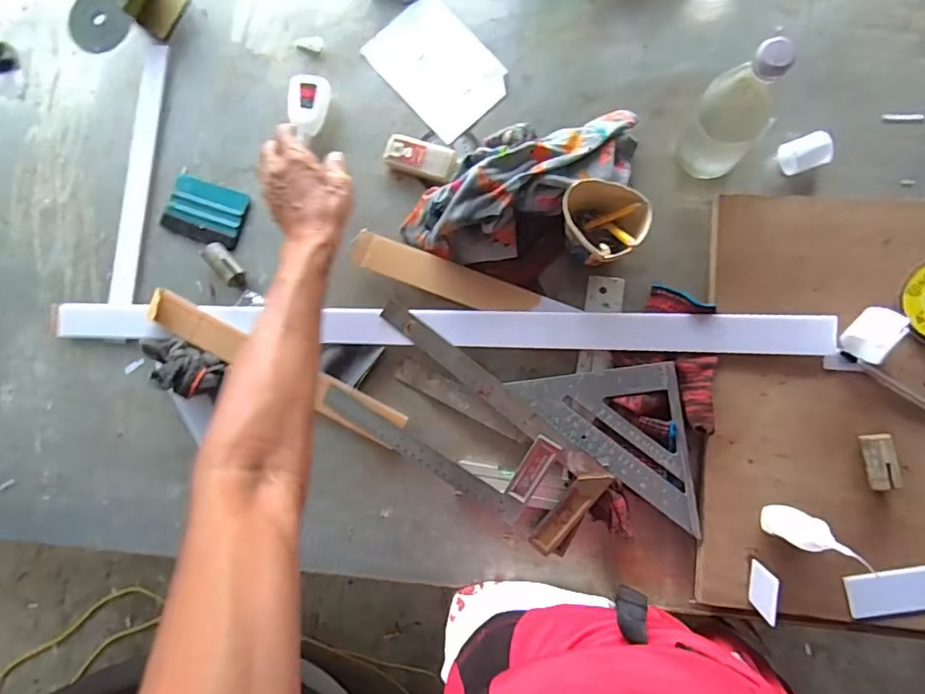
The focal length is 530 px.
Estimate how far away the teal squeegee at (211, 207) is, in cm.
63.6
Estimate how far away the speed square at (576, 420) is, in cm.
54.7
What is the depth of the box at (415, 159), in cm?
61.0
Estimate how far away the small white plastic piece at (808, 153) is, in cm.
55.7
